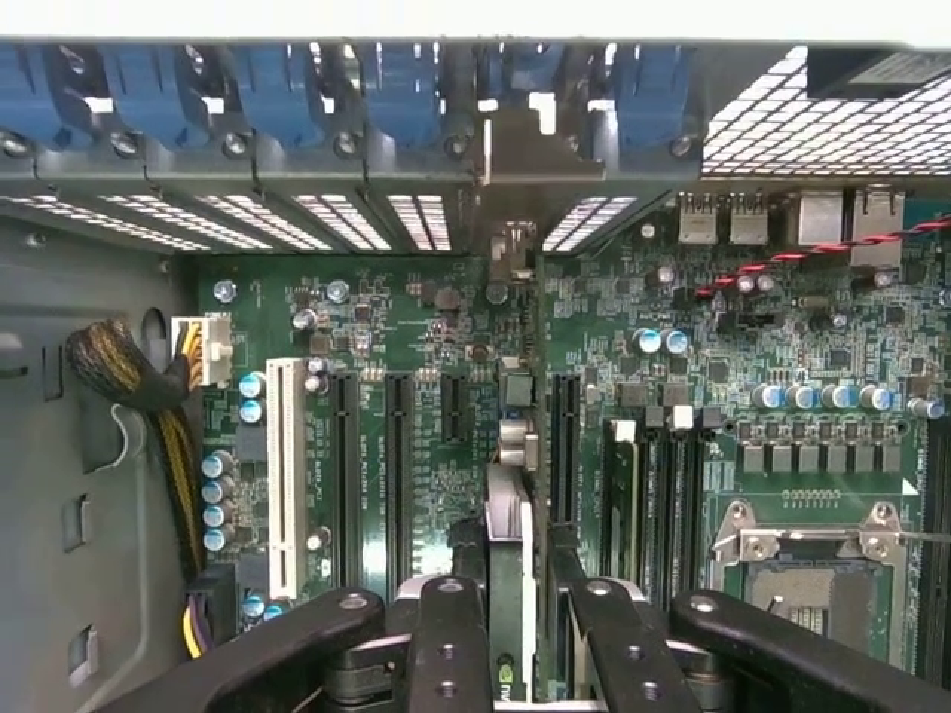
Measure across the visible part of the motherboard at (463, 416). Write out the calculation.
Physical size ≈ 27.4 cm
Edges: (204, 400), (927, 447)
Size in pixels = √((927 − 204)² + (447 − 400)²) = 725 px
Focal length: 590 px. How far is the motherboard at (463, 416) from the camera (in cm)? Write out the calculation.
Depth = focal length × physical size / size in pixels = 590 × 27.4 / 725 = 22.3 cm
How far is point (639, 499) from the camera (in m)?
0.216
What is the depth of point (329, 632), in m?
0.091
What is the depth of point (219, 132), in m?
0.105
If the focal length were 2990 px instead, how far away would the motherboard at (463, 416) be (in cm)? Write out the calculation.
Depth = focal length × physical size / size in pixels = 2990 × 27.4 / 725 = 113.0 cm
